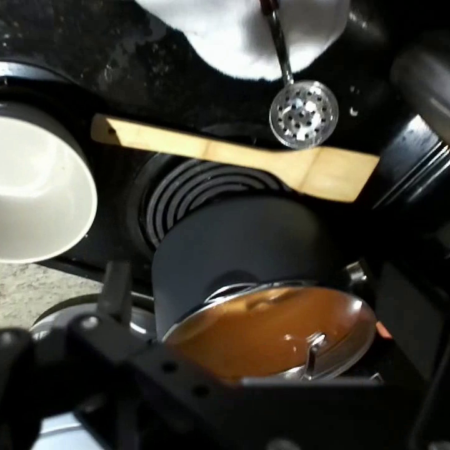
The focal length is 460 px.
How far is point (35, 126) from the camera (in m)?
0.35
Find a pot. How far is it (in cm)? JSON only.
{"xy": [245, 244], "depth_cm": 43.5}
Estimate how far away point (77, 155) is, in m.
0.37
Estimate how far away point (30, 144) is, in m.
0.44
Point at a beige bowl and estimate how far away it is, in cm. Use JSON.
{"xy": [1, 188], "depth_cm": 46.9}
